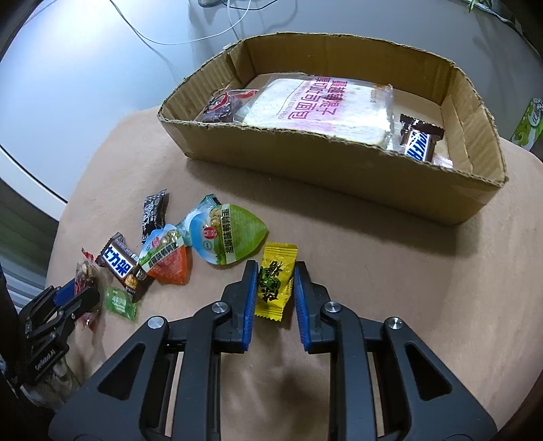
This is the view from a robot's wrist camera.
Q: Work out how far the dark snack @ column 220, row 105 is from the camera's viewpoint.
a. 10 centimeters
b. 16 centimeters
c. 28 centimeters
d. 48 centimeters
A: b
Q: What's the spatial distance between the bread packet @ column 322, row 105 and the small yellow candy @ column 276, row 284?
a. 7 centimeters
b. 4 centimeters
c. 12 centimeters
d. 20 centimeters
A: c
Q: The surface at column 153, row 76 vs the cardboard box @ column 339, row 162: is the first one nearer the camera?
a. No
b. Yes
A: a
